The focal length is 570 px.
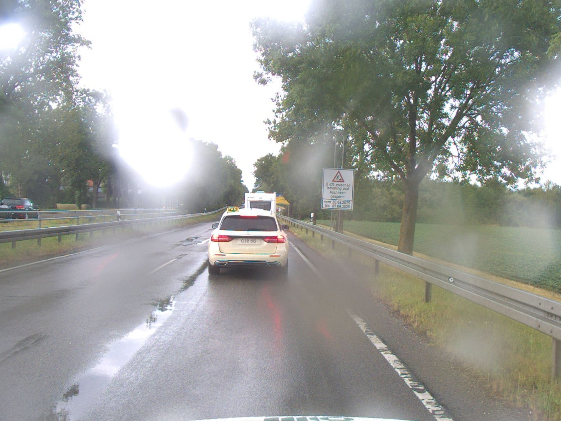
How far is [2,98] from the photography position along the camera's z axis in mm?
44488

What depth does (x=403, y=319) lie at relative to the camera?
7.96 m

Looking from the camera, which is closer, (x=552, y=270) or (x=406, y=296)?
(x=406, y=296)

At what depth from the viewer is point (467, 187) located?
25.5 meters

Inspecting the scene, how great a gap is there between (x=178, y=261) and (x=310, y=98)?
265 inches

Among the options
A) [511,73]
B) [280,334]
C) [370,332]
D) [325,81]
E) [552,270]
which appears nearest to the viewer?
[370,332]

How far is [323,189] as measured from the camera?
36014 mm

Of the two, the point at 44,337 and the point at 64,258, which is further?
the point at 64,258

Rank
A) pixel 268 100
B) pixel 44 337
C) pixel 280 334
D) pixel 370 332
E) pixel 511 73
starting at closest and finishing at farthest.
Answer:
1. pixel 44 337
2. pixel 370 332
3. pixel 280 334
4. pixel 511 73
5. pixel 268 100

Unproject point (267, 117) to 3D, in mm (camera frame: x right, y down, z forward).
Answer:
(-971, -6777, 43239)

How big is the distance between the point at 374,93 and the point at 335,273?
6.82m

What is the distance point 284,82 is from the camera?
1983cm

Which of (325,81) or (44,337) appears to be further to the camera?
(325,81)

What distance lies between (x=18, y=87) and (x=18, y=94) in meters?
2.55

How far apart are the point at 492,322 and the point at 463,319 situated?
1.25 ft

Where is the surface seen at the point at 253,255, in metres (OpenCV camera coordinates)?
(-0.58, 0.91, 12.07)

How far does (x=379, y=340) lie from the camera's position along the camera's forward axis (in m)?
6.79

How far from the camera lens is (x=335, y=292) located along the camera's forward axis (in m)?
10.4

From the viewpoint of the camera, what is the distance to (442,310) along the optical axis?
26.9 feet

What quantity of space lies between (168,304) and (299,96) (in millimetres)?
11016

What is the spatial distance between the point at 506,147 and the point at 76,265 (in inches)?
509

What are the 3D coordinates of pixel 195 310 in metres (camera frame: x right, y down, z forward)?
(-1.29, 1.44, 8.56)

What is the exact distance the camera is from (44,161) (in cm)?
6038
